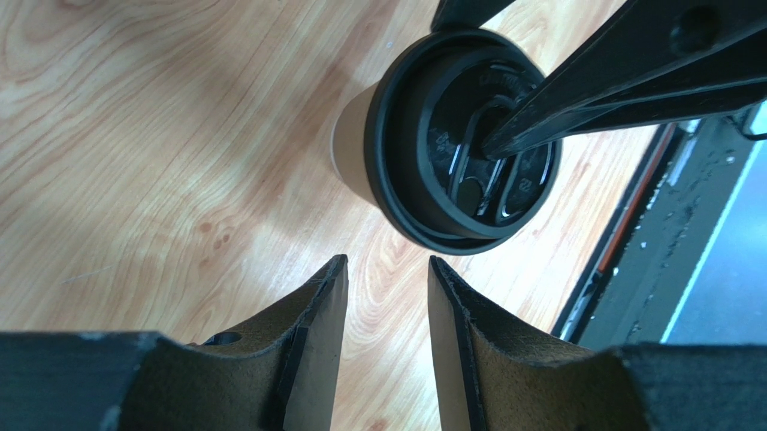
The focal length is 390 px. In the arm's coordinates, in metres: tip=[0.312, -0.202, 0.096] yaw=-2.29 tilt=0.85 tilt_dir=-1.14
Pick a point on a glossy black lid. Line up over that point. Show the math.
Glossy black lid: pixel (422, 180)
Going straight down, the gripper lands at: (324, 234)
Offset right in the image ≈ 0.004 m
Offset up in the image ≈ 0.034 m
Image right, in the arm's axes = (cos(yaw), sin(yaw)) = (cos(-2.29), sin(-2.29)) = (-0.659, -0.752)
Image up, in the arm's axes = (-sin(yaw), cos(yaw)) = (0.752, -0.659)
Move = offset right × image right + offset up × image up = 0.004 × (-0.659, -0.752) + 0.034 × (0.752, -0.659) = (0.023, -0.025) m
New position = tip + move = (0.312, -0.202) + (0.023, -0.025) = (0.335, -0.227) m
Length of the move = √(0.023² + (-0.025)²) = 0.034 m
Already lined up (within 0.02 m)? 0.034 ≥ 0.02, so no
